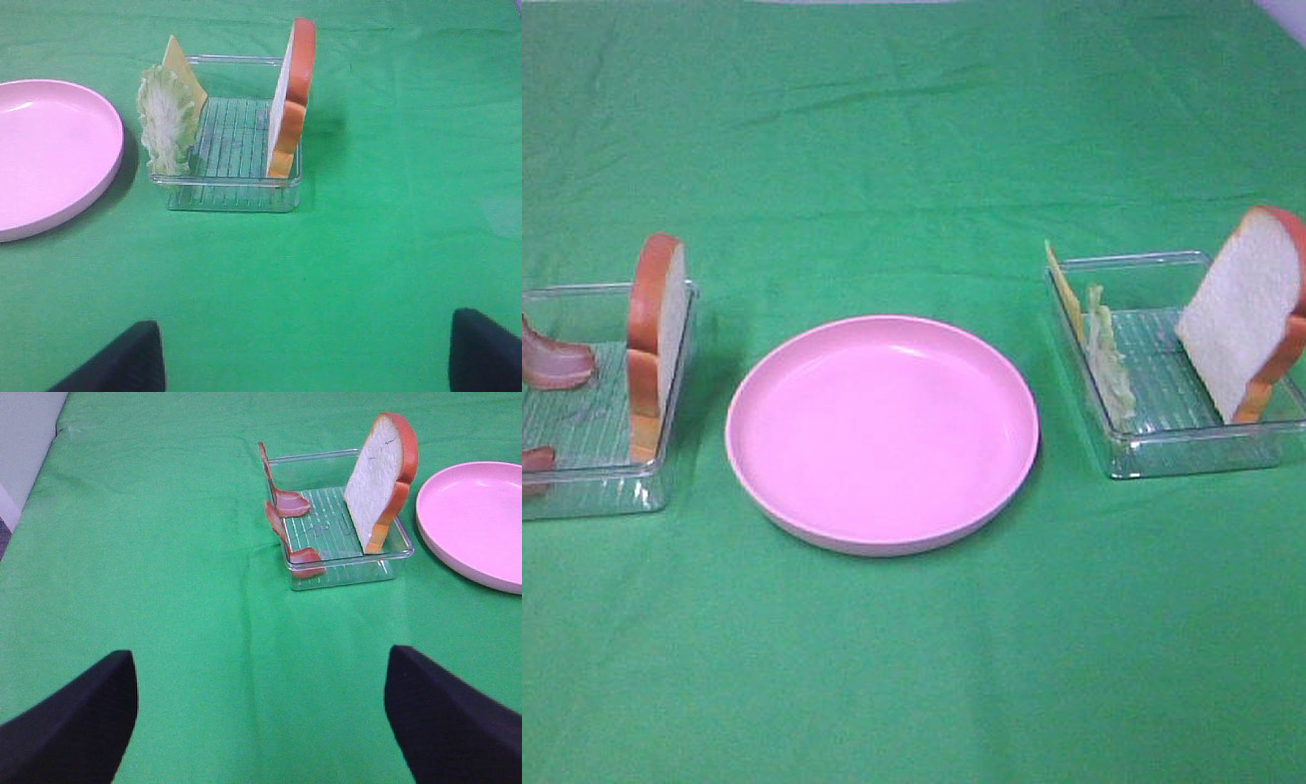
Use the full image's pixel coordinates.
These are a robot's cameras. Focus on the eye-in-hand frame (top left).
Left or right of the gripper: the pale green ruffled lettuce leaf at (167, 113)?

Left

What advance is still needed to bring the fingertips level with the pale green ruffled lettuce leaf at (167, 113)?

About 363 millimetres

